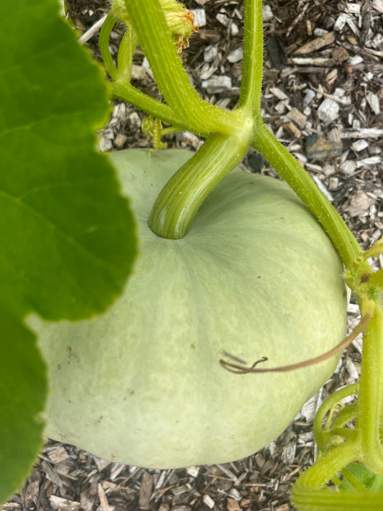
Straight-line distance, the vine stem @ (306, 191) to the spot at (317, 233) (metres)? Close to 0.038 metres.
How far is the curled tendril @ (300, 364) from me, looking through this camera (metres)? Depth: 0.531 metres.
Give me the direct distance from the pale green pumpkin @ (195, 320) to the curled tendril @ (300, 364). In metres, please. Straight line: 0.099 metres.
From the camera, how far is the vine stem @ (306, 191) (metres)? The camera is 0.674 metres from the vine stem @ (306, 191).
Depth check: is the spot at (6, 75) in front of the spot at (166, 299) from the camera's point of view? Yes.
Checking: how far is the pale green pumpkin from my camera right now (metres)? It's about 0.596 metres away.
